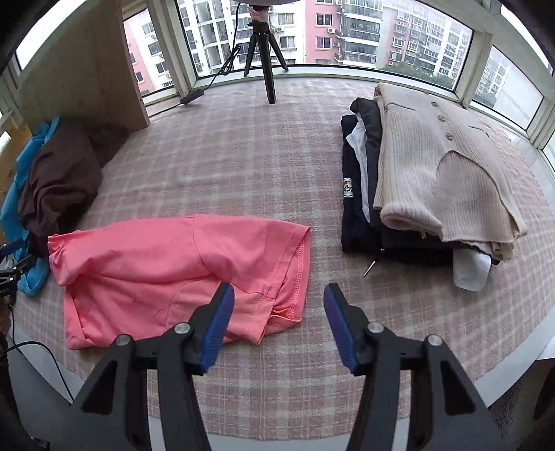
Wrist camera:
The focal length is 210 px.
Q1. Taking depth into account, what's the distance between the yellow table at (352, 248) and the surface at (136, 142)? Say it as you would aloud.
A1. no yellow table in this image

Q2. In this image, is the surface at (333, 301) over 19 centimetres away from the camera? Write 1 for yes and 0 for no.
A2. 0

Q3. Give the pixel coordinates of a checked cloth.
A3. (243, 167)

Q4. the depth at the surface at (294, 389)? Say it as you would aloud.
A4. eighteen centimetres

